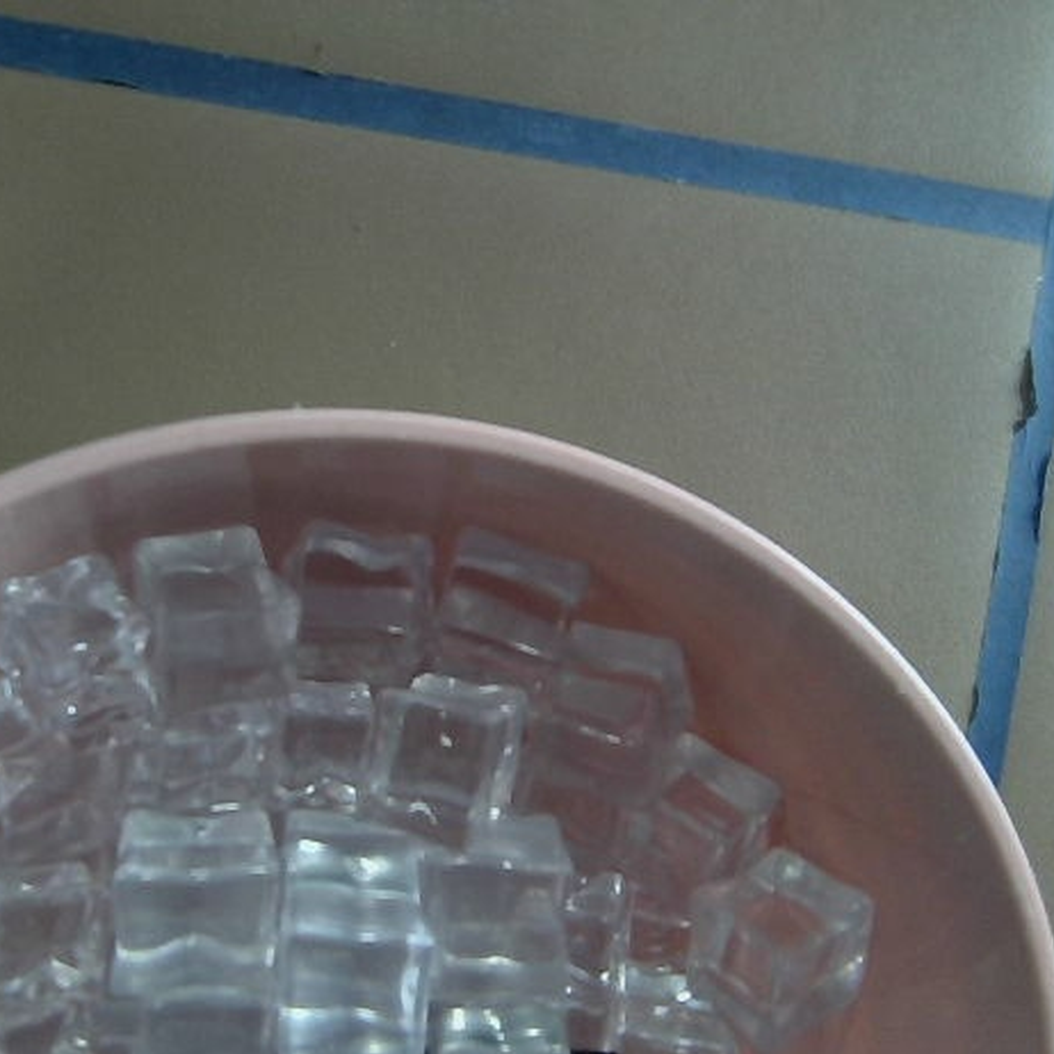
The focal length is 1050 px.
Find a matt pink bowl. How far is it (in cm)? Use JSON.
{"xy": [804, 690], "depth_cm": 15.7}
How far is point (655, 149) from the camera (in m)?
0.228
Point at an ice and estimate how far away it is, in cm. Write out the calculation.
Location: (779, 934)
Edge pixels: (699, 994), (861, 892)
Size in the image = √((861 - 699)² + (994 - 892)²) = 191 px
Physical size ≈ 3.3 cm
Distance from the camera = focal length × physical size / size in the image = 1050 × 3.3 / 191 = 18.1 cm
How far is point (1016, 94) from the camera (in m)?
0.236
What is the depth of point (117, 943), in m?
0.166
